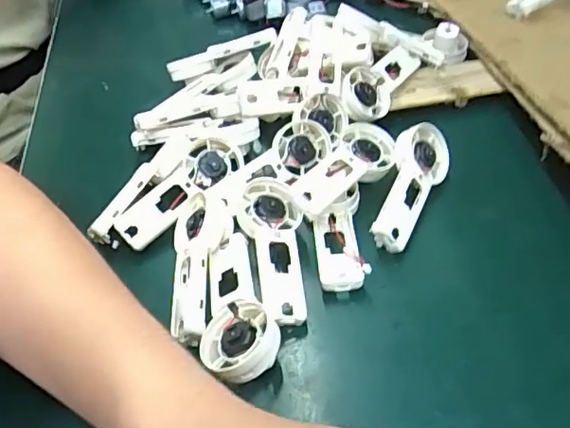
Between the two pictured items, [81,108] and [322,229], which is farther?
[81,108]

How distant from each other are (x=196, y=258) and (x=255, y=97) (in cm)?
12.9

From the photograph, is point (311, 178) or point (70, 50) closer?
point (311, 178)

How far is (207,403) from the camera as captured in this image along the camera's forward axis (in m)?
0.183

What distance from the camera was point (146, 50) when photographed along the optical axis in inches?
20.12

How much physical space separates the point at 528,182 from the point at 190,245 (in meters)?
0.232

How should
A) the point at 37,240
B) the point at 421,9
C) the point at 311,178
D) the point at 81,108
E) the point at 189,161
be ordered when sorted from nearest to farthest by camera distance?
the point at 37,240 < the point at 311,178 < the point at 189,161 < the point at 81,108 < the point at 421,9

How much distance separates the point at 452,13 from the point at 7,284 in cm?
41.9

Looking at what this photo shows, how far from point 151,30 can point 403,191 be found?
337mm

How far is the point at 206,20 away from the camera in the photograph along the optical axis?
0.541 m

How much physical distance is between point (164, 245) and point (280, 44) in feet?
0.623

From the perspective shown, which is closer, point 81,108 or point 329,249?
point 329,249

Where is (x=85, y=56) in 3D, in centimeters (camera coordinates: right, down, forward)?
(-18.3, -14.5, 49.3)

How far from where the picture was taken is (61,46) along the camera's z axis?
49.4 cm

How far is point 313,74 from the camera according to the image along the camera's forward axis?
0.397 metres

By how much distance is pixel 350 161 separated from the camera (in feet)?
1.103

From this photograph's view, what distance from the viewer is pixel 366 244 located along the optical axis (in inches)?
12.89

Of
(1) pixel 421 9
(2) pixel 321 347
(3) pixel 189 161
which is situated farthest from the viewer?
(1) pixel 421 9

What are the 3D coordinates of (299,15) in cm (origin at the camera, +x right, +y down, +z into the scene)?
(1.1, -15.4, 41.5)

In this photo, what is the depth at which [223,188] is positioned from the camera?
1.119 ft

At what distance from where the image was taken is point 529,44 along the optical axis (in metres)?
0.431

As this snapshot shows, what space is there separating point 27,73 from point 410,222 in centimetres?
55.6

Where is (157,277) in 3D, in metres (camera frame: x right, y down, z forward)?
(-0.077, 0.038, 0.323)
